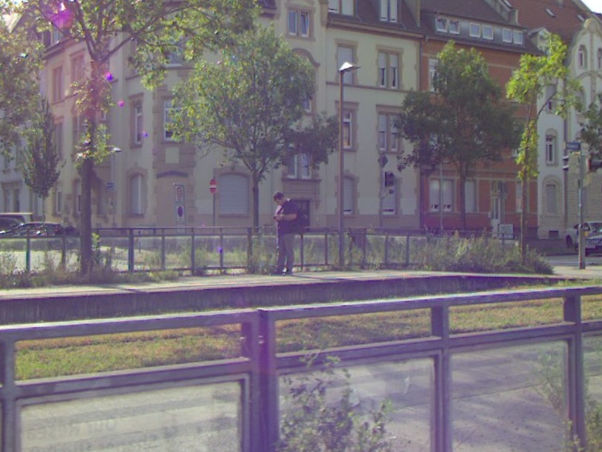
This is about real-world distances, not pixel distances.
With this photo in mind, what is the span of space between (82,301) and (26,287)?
935 millimetres

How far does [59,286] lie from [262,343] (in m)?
4.22

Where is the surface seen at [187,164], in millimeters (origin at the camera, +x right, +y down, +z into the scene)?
(-5672, -2907, 39164)

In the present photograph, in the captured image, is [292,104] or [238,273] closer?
[238,273]

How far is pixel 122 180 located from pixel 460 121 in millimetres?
17608

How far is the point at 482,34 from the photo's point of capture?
5282 cm

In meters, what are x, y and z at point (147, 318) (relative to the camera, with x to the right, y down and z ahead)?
(-2.15, 1.25, 11.04)

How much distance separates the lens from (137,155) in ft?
133

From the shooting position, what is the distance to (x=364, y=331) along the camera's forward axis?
1023 cm

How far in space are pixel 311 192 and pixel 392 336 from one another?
34.0 m

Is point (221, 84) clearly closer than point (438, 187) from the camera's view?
Yes

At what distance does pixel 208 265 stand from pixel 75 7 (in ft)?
19.2

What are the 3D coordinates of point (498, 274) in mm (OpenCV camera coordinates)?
(4063, 956, 17644)

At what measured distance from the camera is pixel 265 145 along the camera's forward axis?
30.9 meters

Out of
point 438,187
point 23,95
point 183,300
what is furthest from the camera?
point 438,187

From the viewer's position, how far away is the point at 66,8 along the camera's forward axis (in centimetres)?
1450

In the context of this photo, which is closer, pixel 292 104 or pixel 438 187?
pixel 292 104

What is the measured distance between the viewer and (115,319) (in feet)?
35.5

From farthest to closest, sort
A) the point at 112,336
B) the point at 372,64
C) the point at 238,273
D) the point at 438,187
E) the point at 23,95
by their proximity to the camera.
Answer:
the point at 438,187 > the point at 372,64 > the point at 23,95 > the point at 238,273 > the point at 112,336

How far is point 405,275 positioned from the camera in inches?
630

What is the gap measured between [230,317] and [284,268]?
5176 mm

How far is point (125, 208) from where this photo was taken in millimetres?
41538

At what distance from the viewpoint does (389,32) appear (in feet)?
156
